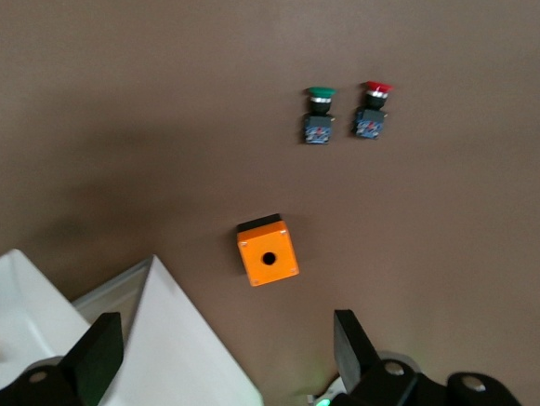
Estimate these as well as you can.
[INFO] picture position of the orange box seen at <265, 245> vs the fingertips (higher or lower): higher
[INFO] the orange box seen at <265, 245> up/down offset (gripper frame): 68 millimetres down
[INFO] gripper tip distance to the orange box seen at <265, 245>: 361 millimetres
